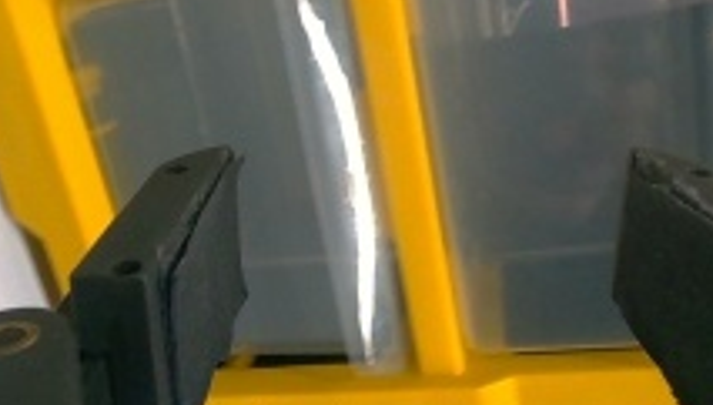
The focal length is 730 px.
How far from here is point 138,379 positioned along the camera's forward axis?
0.252 ft

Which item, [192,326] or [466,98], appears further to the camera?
[466,98]

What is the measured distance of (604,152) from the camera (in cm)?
17.4

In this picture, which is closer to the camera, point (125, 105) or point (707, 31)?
point (707, 31)

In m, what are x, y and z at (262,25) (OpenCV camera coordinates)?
(-0.023, -0.045, 0.182)

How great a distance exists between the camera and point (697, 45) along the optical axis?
0.525 ft

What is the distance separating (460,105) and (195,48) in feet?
0.231

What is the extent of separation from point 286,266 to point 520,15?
3.65 inches

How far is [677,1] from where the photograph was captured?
0.519ft

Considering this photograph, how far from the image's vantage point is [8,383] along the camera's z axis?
0.064m

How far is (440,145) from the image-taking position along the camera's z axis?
0.597 ft

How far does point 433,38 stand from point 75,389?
130 millimetres

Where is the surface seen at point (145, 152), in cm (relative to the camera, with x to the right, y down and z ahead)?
(-5.9, -1.4, 20.5)

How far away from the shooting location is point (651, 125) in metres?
0.169

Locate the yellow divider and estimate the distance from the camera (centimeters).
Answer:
[400,115], 17.7 centimeters

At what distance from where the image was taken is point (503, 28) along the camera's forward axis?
169mm

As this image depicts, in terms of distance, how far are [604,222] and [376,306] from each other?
0.063 m
